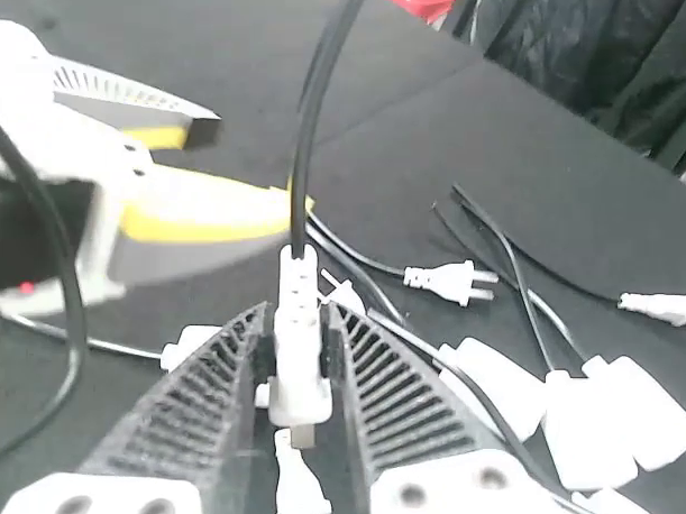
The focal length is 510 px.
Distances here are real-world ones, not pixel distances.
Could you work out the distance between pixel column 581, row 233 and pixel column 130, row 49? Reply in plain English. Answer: A straight line from pixel column 581, row 233 to pixel column 130, row 49 would be 384 millimetres long.
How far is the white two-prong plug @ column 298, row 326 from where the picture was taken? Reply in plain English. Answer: The estimated depth of the white two-prong plug @ column 298, row 326 from the camera is 122 millimetres.
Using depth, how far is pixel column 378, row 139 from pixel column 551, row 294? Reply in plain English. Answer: Pixel column 378, row 139 and pixel column 551, row 294 are 169 millimetres apart.
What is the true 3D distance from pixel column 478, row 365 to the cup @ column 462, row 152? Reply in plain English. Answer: I don't see any cup in this image.
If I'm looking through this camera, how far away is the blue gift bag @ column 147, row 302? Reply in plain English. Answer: I can't answer that: there isn't a blue gift bag in the photo.
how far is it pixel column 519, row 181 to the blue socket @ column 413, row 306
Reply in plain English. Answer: I don't see any blue socket in this image.
